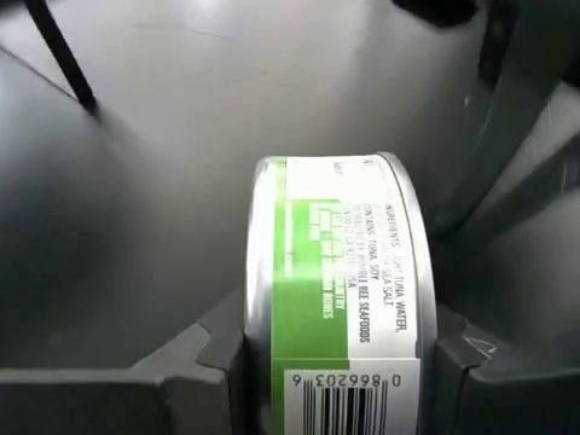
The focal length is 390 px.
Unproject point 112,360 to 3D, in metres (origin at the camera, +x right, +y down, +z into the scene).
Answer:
(-0.067, 0.054, 0.145)

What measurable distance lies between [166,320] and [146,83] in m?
0.178

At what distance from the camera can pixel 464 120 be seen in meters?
0.226

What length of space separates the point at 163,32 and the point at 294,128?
164 mm

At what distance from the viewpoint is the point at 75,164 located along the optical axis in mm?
215

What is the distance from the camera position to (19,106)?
0.254 metres

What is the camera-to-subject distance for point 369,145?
215mm

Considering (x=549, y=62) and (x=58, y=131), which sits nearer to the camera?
(x=549, y=62)

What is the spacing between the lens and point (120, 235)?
183 millimetres

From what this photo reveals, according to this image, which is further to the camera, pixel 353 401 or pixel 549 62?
pixel 549 62

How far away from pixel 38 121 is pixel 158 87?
78 millimetres

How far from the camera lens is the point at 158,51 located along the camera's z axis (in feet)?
0.954

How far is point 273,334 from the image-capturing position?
0.066 metres

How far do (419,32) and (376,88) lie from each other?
0.269 feet

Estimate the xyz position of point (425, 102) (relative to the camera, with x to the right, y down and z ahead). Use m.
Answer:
(0.082, -0.070, 0.238)

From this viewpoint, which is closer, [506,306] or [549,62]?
[549,62]

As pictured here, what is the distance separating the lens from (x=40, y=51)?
301 millimetres
